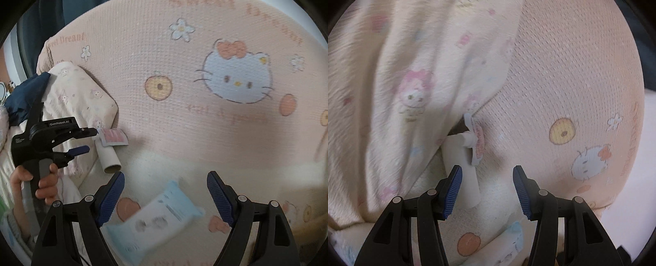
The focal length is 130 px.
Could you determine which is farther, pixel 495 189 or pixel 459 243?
pixel 495 189

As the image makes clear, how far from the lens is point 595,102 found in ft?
0.60

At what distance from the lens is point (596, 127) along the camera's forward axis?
0.703 ft

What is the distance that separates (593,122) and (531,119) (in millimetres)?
153

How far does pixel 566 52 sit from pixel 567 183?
0.38 meters

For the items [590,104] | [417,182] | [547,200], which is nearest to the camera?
[547,200]

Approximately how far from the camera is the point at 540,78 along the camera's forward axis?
179 millimetres

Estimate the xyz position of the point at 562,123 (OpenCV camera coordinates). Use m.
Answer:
(0.144, -0.027, 0.227)

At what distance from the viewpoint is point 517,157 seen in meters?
0.26

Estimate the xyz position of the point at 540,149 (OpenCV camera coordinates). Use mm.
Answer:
(108, 27, 260)

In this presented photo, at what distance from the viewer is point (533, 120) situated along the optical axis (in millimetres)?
225

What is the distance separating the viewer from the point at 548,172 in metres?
0.30

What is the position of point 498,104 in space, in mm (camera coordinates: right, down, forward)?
(12, -53, 202)

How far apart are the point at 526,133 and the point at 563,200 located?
0.579 feet

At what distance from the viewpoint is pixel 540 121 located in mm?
225

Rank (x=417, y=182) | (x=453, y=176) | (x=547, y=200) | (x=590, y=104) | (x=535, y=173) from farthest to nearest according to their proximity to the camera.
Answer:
(x=535, y=173), (x=590, y=104), (x=417, y=182), (x=453, y=176), (x=547, y=200)

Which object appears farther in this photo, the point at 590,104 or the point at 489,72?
the point at 590,104

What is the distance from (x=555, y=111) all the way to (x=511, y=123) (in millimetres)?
86

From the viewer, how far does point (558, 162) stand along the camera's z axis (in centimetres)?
28.8

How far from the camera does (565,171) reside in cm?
31.1

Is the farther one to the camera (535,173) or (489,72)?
(535,173)

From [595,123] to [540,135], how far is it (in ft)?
0.45

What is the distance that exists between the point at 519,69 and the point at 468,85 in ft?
0.31
